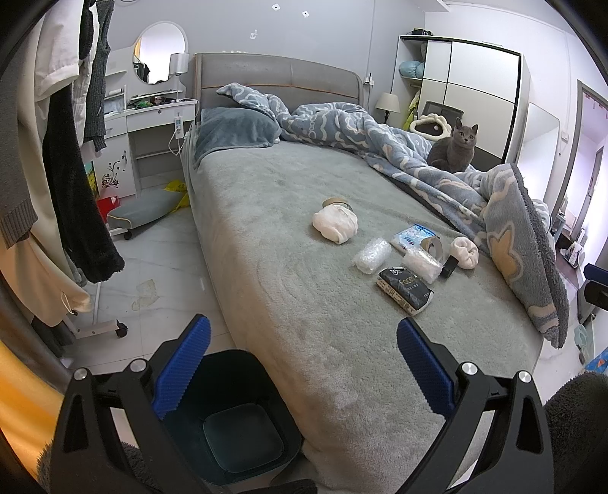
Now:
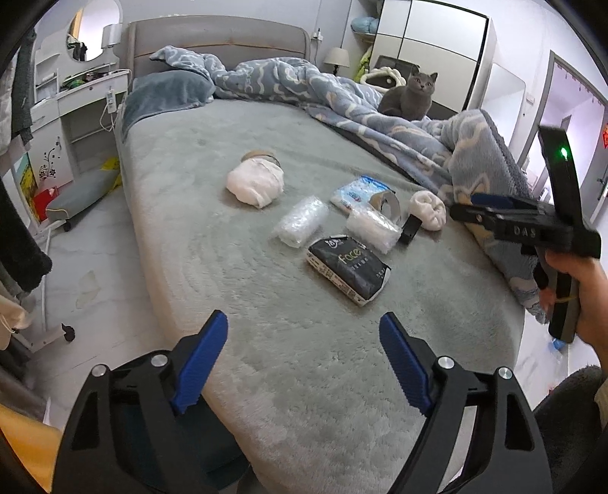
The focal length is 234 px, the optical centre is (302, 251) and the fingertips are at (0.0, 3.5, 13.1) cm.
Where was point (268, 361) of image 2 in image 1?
[349, 346]
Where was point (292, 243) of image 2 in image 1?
[365, 270]
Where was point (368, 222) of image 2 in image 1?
[419, 259]
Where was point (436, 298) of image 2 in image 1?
[465, 317]
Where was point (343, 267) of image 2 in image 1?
[401, 288]
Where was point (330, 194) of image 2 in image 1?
[391, 237]
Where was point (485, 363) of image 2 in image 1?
[502, 366]
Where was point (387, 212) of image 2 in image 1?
[433, 253]
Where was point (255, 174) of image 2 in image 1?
[337, 217]
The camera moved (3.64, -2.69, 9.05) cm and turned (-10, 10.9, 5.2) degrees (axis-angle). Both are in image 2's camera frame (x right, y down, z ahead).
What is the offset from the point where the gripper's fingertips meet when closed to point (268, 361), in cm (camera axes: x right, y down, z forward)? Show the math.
Same point in image 1: (349, 346)
Lens distortion: small
With the camera's turn undone = (349, 346) rotated by (10, -10.9, -5.2) degrees = (309, 297)
Shift in y = 297 - 361 = -64 px
Pixels from centre = 297 - 251 = 46 px
Depth = (focal length * move down - pixels from centre * move ahead) / shift = (234 * (-2.69) - 46 * 9.05) / (-64) = (-629.46 - 416.3) / (-64) = -1045.76 / (-64) = 16.3 cm
Right of the camera: about -2.5 cm
Down from the camera: about 8.4 cm
Offset = (right, down, depth) - fingertips = (-2.5, 8.4, 16.3) - (0.0, 3.5, 13.1) = (-2.5, 4.9, 3.2) cm
Would closing now pinch that exact spot? no
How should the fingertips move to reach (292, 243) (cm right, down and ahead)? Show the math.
Same point in image 1: (365, 270)
Lens distortion: too large to triangulate
Estimated depth: about 23.3 cm
Right of the camera = (x - centre x) * depth / focal length = (292 - 302) * 23.3 / 234 = -1.0 cm
Down from the camera = (y - centre y) * depth / focal length = (243 - 251) * 23.3 / 234 = -0.8 cm
Offset = (right, down, depth) - fingertips = (-1.0, -0.8, 23.3) - (0.0, 3.5, 13.1) = (-1.0, -4.3, 10.2) cm
Would closing now pinch that exact spot? no
